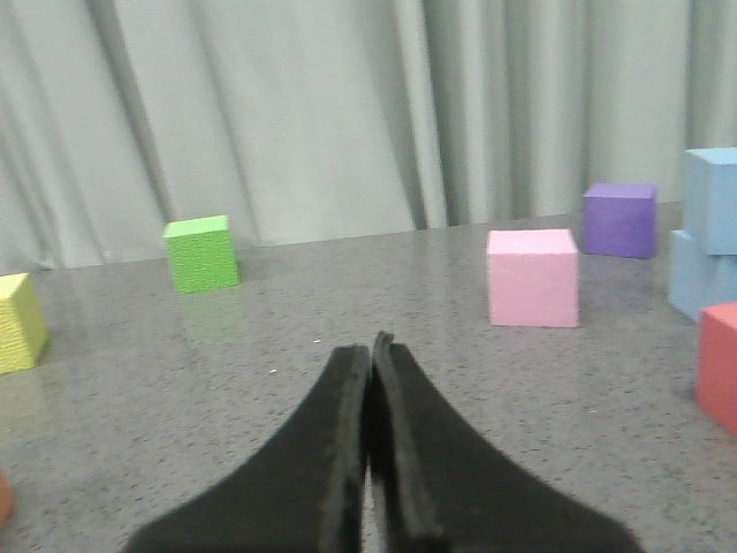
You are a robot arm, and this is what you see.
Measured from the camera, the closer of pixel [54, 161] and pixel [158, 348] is pixel [158, 348].
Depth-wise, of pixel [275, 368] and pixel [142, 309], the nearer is pixel [275, 368].
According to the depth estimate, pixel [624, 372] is 35.7 centimeters from the camera.
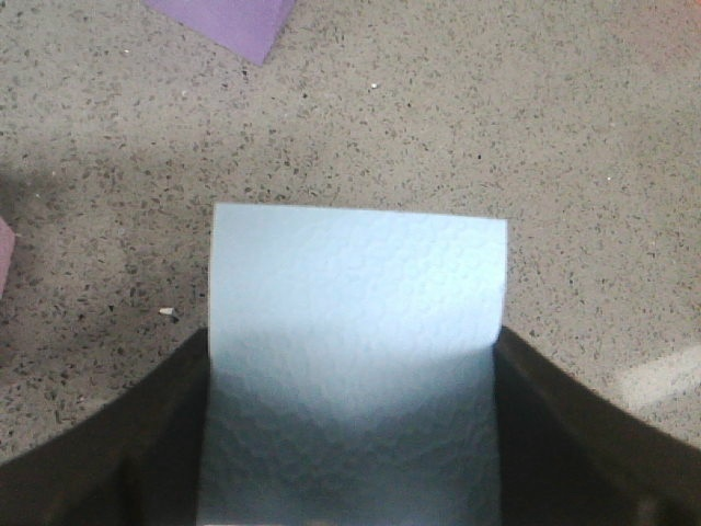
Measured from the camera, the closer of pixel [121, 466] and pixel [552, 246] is pixel [121, 466].
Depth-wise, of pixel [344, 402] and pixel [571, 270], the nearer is pixel [344, 402].
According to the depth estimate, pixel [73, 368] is 19.7 centimeters from the camera.
